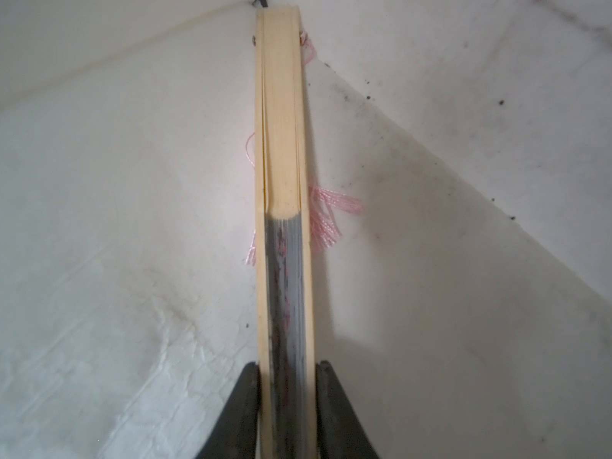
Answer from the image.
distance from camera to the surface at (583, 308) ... 127 mm
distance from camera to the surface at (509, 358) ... 119 mm
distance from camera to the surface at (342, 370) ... 108 mm
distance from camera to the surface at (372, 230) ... 127 mm
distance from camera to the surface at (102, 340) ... 94 mm
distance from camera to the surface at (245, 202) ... 122 mm
